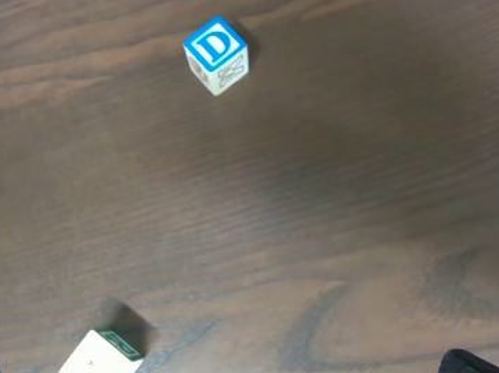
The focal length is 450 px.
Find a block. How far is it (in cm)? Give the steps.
Position in the image: (214, 46)
Edge pixels: (199, 30), (237, 80)
Apparent size = sqrt((237 - 199)**2 + (80 - 30)**2) = 63 px
Actual size ~ 3.9 cm
Distance from the camera = focal length * actual size / apparent size = 450 * 3.9 / 63 = 27.9 cm
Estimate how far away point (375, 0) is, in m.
0.302
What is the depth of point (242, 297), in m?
0.272
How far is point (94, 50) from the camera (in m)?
0.320
